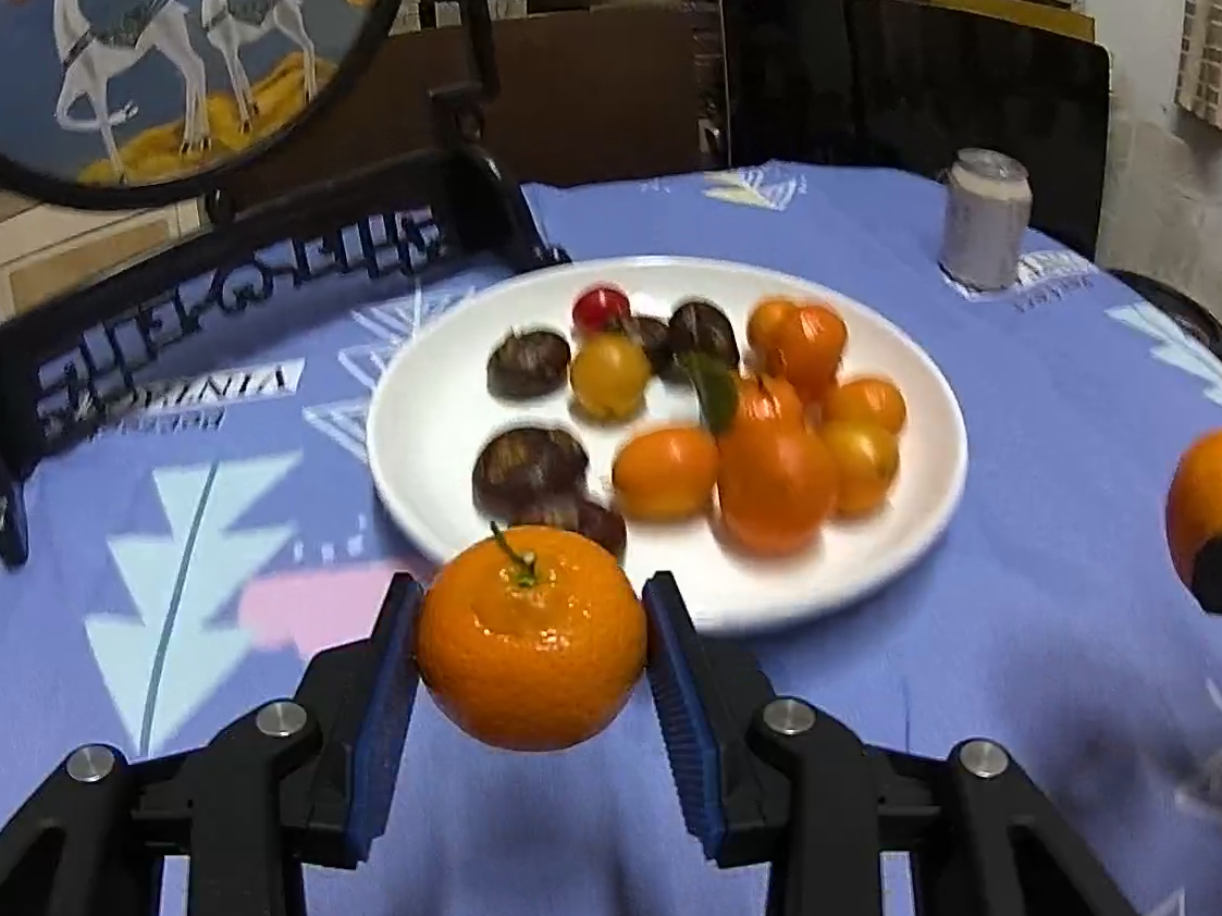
Tapping the dark monitor on its left side as the camera sees it: will that move the dark monitor away from the red cherry tomato near (600,306)? Format: JSON
=> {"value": "yes"}
Starting at the red cherry tomato near (600,306) in the picture, which horizontal direction leads toward the dark monitor, right or left? Format: JSON
=> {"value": "right"}
Would taping a card over the right half of the image leave the blue patterned cloth near (1038,474) mostly uncovered? Format: JSON
=> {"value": "no"}
